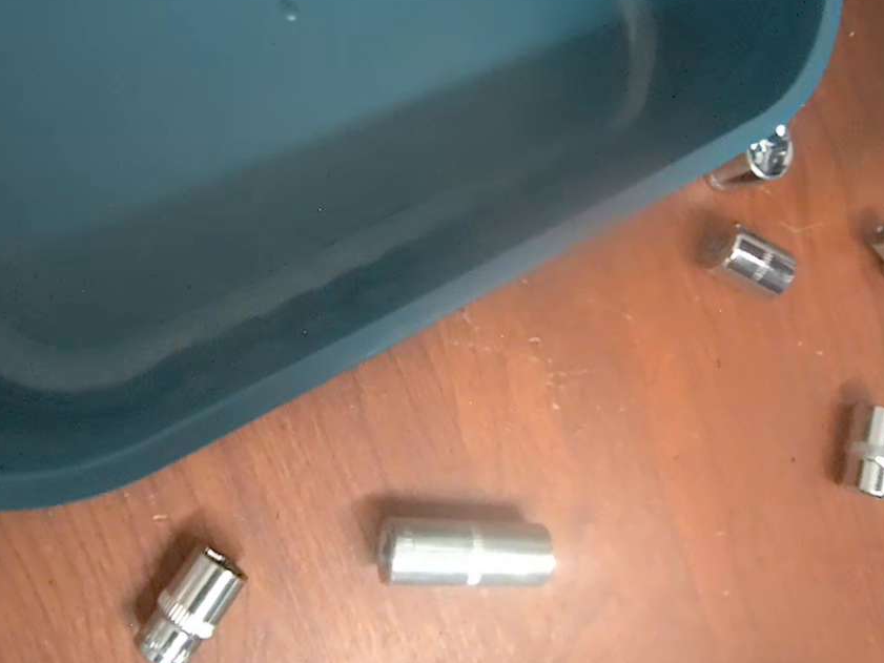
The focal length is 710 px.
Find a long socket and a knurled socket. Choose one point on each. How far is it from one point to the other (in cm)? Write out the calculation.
Long socket: at (468, 551), depth ≈ 19.1 cm
Knurled socket: at (193, 607), depth ≈ 16.9 cm
Gap in the image plane ≈ 6.6 cm
Depth gap = 19.1 - 16.9 = 2.2 cm
Distance = √(gap in the image plane² + depth gap²) = √(6.6² + 2.2²) = 7.0 cm
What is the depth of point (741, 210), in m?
0.247
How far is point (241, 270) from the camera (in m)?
0.184
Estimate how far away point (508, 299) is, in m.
0.215
